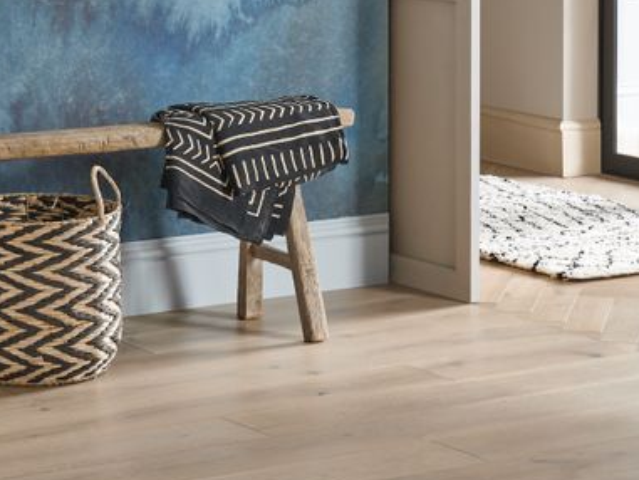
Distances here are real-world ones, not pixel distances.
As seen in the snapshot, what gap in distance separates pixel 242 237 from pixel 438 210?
70cm

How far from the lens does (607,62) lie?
7282 mm

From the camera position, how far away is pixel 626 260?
6.00 m

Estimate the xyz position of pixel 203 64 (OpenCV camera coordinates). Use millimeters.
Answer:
(-278, -421, 5439)

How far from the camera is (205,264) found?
5.55 meters

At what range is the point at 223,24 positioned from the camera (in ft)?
17.9

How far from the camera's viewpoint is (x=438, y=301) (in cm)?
562

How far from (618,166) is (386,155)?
5.67 feet

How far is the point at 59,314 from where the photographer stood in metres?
4.71

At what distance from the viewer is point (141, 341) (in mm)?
5194

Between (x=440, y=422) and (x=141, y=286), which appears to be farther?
(x=141, y=286)

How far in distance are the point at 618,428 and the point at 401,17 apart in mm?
1605

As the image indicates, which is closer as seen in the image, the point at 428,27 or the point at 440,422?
the point at 440,422

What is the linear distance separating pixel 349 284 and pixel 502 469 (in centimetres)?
166

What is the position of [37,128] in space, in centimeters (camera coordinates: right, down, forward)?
(-65, -26, 524)

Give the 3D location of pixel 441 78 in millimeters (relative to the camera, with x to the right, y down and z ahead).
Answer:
(301, -399, 5598)

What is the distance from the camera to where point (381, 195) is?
19.0 ft

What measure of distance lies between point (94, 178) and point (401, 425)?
865 mm

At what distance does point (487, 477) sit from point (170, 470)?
1.89ft

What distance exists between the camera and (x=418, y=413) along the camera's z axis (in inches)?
180
